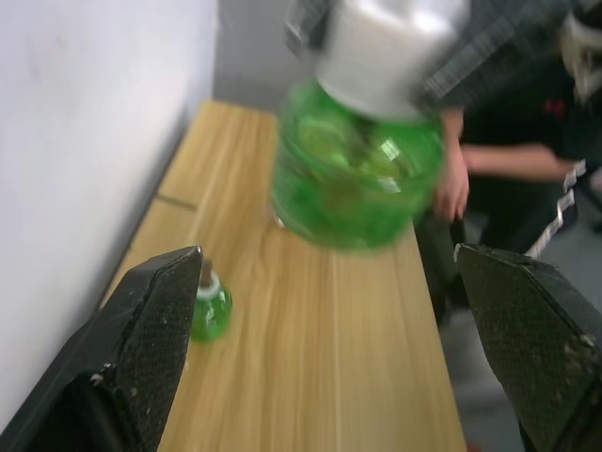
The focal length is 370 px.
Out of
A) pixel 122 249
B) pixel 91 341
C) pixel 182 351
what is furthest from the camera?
pixel 122 249

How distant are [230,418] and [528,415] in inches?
8.22

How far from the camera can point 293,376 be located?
0.266 m

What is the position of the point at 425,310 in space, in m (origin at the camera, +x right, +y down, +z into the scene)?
(0.110, 0.074, 0.324)

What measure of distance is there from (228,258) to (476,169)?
737 millimetres

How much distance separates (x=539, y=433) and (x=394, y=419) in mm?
211

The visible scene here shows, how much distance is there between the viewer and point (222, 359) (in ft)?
0.871

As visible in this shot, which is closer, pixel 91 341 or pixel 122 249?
pixel 91 341

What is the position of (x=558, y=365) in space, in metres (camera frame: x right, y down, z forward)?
(0.045, 0.025, 0.065)

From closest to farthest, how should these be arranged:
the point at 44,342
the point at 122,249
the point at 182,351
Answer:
the point at 182,351 → the point at 44,342 → the point at 122,249

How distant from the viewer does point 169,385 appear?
0.242ft

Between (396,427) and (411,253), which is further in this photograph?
(411,253)

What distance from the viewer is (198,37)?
1.635ft

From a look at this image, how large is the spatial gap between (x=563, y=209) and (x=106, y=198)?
0.992m

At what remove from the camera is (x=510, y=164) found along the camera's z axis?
33.67 inches

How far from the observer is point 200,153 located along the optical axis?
42.6cm

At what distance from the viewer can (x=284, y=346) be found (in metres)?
0.281

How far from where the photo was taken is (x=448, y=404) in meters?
0.269

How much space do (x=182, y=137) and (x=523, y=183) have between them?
80.0 centimetres

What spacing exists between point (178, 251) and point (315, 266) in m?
0.250

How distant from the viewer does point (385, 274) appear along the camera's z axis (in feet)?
1.139

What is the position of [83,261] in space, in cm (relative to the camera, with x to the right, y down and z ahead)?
(-15.7, 2.6, 26.9)

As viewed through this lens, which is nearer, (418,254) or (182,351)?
(182,351)
